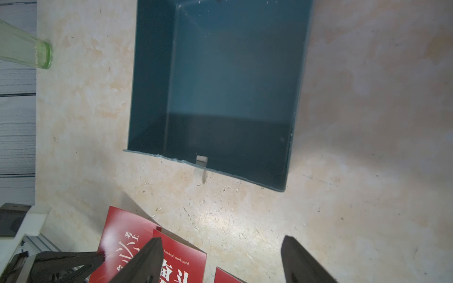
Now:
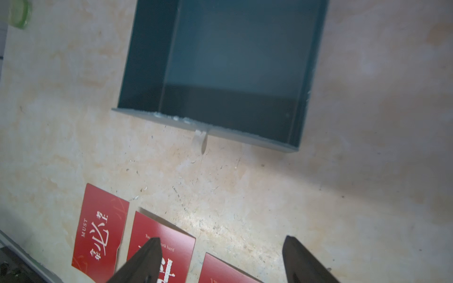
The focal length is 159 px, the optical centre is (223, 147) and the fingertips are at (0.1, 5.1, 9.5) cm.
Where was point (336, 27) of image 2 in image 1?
[326, 47]
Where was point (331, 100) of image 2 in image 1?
[324, 122]
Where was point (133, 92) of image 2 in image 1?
[140, 129]
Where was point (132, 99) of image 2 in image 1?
[141, 134]
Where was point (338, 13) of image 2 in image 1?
[328, 33]
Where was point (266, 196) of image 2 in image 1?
[267, 217]
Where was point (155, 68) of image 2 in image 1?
[158, 102]
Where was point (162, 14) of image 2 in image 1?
[159, 52]
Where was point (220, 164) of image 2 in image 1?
[222, 187]
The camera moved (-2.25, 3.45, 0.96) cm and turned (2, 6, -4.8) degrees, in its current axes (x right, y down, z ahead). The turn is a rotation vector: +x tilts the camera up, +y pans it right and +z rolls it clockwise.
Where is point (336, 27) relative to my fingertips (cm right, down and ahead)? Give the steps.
Same point in image 1: (326, 47)
Lens distortion: small
Corrected for the turn = (326, 47) rotated by (-2, -6, 4.8) degrees = (309, 68)
Disparity in y = 68 − 27 = 41 px
Pixels from centre = 68 − 147 = -79 px
Depth = (focal length × move down − pixels from centre × move ahead) / disparity = (159 × 3.45 − (-79) × 0.96) / 41 = (548.55 − (-75.84)) / 41 = 624.39 / 41 = 15.2 cm
Right of the camera ≈ 10.8 cm
Down from the camera ≈ -10.8 cm
From the fingertips = (right, down, depth) − fingertips = (10.8, -10.8, 15.2) − (0.1, 5.1, 9.5) = (10.7, -15.9, 5.7) cm
Would closing now pinch that exact spot? no
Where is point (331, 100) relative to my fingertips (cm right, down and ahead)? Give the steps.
Same point in image 1: (324, 122)
Lens distortion: small
Corrected for the turn = (324, 122) rotated by (-2, -6, 4.8) degrees = (303, 136)
Disparity in y = 136 − 100 = 36 px
Pixels from centre = 136 − 147 = -11 px
Depth = (focal length × move down − pixels from centre × move ahead) / disparity = (159 × 3.45 − (-11) × 0.96) / 36 = (548.55 − (-10.56)) / 36 = 559.11 / 36 = 15.5 cm
Right of the camera ≈ 10.5 cm
Down from the camera ≈ -4.3 cm
From the fingertips = (right, down, depth) − fingertips = (10.5, -4.3, 15.5) − (0.1, 5.1, 9.5) = (10.4, -9.4, 6.0) cm
Would closing now pinch that exact spot? no
